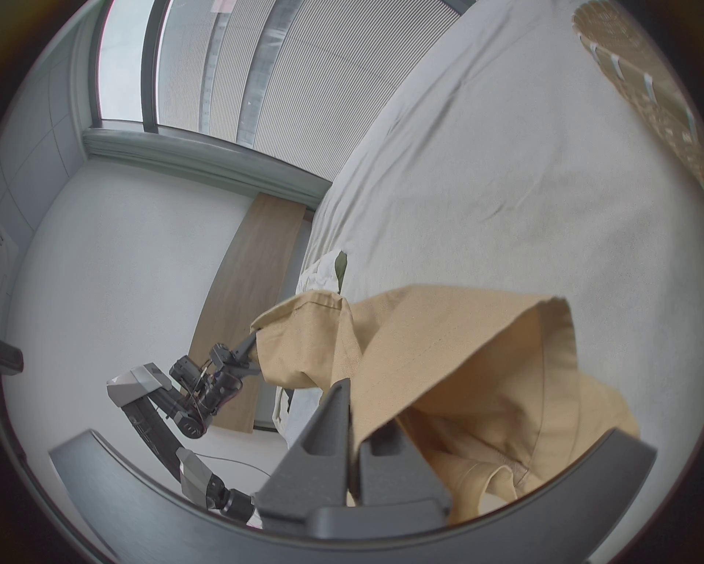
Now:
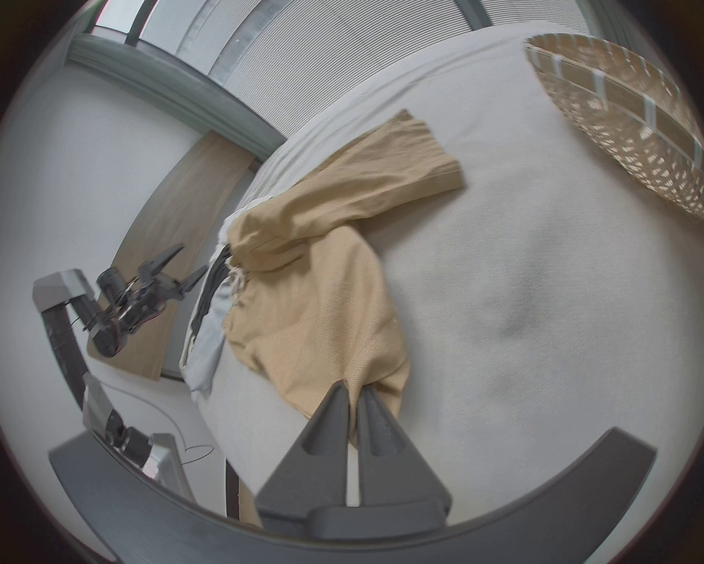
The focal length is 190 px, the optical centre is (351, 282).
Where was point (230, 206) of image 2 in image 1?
[297, 257]
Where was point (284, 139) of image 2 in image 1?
[330, 183]
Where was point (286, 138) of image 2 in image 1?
[332, 181]
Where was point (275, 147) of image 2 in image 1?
[324, 193]
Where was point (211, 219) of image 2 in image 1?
[281, 274]
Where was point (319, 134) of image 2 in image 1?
[369, 175]
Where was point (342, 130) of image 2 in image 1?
[395, 167]
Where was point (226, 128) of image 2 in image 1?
[272, 187]
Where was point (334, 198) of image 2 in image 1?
moved
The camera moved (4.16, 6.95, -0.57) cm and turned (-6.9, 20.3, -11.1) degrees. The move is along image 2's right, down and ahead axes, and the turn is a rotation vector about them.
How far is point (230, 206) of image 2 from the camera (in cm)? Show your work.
Match in image 1: (297, 257)
Lens distortion: too large to triangulate
Estimated depth ≈ 105.4 cm
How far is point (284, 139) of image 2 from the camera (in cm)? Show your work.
Match in image 1: (330, 183)
Lens distortion: too large to triangulate
Estimated depth ≈ 104.8 cm
